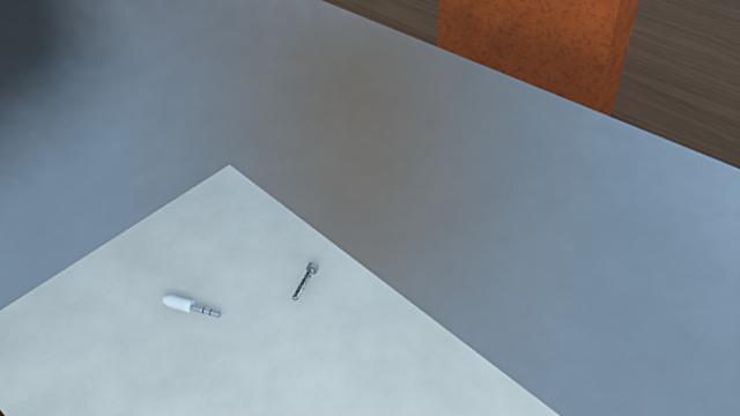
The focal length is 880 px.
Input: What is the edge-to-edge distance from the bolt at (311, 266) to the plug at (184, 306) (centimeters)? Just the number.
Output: 6.7
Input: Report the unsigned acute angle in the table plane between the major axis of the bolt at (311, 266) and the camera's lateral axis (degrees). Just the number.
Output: 68
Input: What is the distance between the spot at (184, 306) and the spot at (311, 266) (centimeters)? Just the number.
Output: 12.7
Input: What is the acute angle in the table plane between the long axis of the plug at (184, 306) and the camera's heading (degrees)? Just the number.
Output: 70
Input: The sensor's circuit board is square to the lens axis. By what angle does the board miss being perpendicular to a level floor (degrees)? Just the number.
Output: 46
